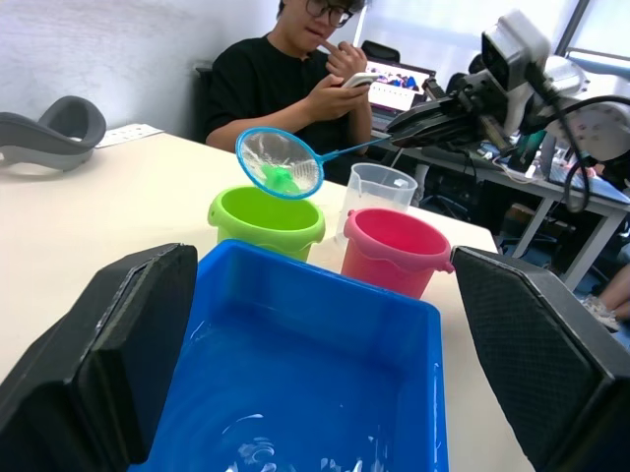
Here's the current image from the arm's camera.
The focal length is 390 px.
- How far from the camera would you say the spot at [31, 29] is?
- 645 millimeters
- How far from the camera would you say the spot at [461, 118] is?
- 351 millimeters
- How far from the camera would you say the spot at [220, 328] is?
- 343 millimeters
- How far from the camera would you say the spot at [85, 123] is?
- 726 millimeters
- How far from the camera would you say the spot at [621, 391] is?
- 52 millimeters
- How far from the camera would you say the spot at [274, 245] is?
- 359 millimeters
